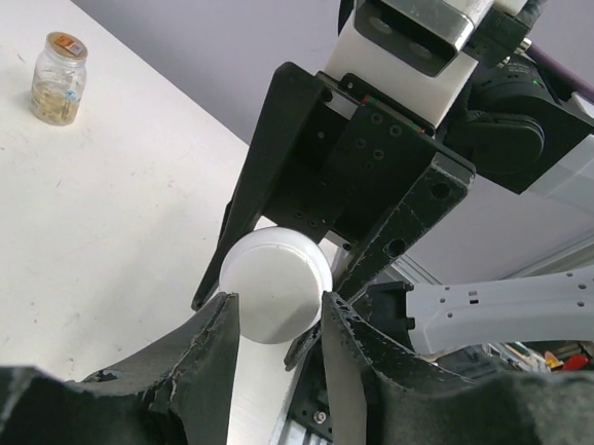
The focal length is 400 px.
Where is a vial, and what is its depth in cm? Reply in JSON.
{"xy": [60, 71], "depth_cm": 42.7}
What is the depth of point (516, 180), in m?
0.258
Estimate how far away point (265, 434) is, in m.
0.428
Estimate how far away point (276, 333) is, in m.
0.161
